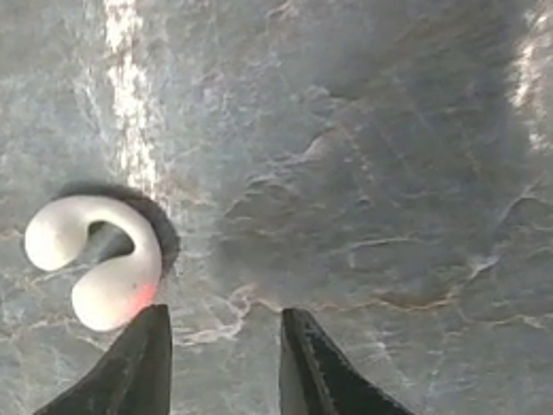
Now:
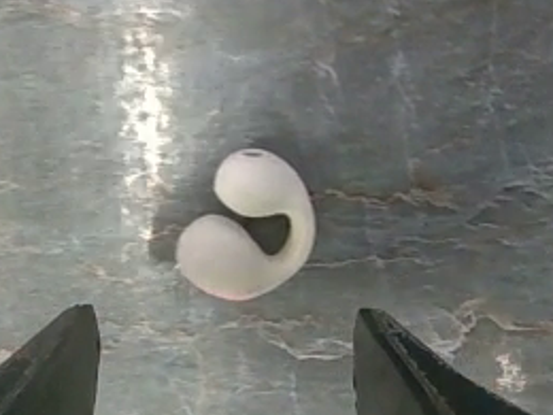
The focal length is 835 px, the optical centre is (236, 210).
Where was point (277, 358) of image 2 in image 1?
[86, 352]
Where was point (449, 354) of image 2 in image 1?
[232, 338]
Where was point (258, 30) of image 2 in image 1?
[17, 56]
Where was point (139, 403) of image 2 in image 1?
out of view
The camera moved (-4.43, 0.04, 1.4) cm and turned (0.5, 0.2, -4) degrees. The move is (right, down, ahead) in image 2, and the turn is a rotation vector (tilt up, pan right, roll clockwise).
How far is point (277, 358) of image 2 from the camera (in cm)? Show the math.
In image 1: (86, 352)
Lens distortion: small
Without the rotation = (86, 352) rotated by (-0.5, -0.2, 4) degrees = (73, 349)
Shift in x = 73 - 277 = -204 px
Pixels from centre = 73 - 236 = -163 px
Depth = (focal length * move right - pixels from centre * move ahead) / shift = (835 * (-4.43) - (-163) * 1.4) / (-204) = (-3699.05 - (-228.2)) / (-204) = -3470.85 / (-204) = 17.0 cm
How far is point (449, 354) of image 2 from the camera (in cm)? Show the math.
In image 1: (232, 338)
Lens distortion: small
Without the rotation = (232, 338) rotated by (-0.5, -0.2, 4) degrees = (220, 345)
Shift in x = 220 - 449 = -229 px
Pixels from centre = 220 - 236 = -16 px
Depth = (focal length * move right - pixels from centre * move ahead) / shift = (835 * (-4.43) - (-16) * 1.4) / (-229) = (-3699.05 - (-22.4)) / (-229) = -3676.65 / (-229) = 16.1 cm
